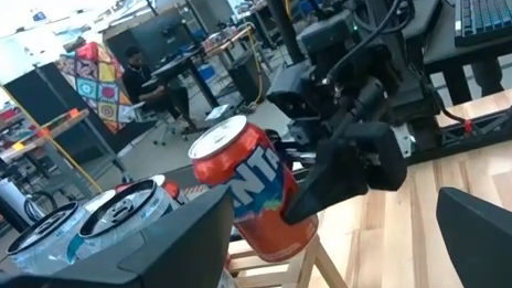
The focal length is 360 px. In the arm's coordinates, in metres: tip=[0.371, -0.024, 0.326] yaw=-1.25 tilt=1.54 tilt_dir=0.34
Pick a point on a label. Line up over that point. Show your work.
Label: pixel (254, 184)
Spot straight below the gripper: below the image
Offset right in the image ≈ -0.075 m
Offset up in the image ≈ 0.145 m
Image right, in the arm's axes = (cos(yaw), sin(yaw)) = (cos(-1.25), sin(-1.25)) = (0.315, -0.949)
Image up, in the arm's axes = (-sin(yaw), cos(yaw)) = (0.949, 0.315)
Move = offset right × image right + offset up × image up = -0.075 × (0.315, -0.949) + 0.145 × (0.949, 0.315) = (0.114, 0.117) m
Goal = tip + move = (0.371, -0.024) + (0.114, 0.117) = (0.485, 0.093) m
Length of the move = √(0.114² + 0.117²) = 0.163 m
Lined up already (within 0.02 m)? 0.163 ≥ 0.02, so no
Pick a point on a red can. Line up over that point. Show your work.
Red can: pixel (235, 158)
Spot straight below the gripper: below the image
Offset right in the image ≈ -0.078 m
Offset up in the image ≈ 0.145 m
Image right, in the arm's axes = (cos(yaw), sin(yaw)) = (cos(-1.25), sin(-1.25)) = (0.315, -0.949)
Image up, in the arm's axes = (-sin(yaw), cos(yaw)) = (0.949, 0.315)
Move = offset right × image right + offset up × image up = -0.078 × (0.315, -0.949) + 0.145 × (0.949, 0.315) = (0.113, 0.120) m
Goal = tip + move = (0.371, -0.024) + (0.113, 0.120) = (0.484, 0.096) m
Length of the move = √(0.113² + 0.120²) = 0.165 m
Lined up already (within 0.02 m)? 0.165 ≥ 0.02, so no
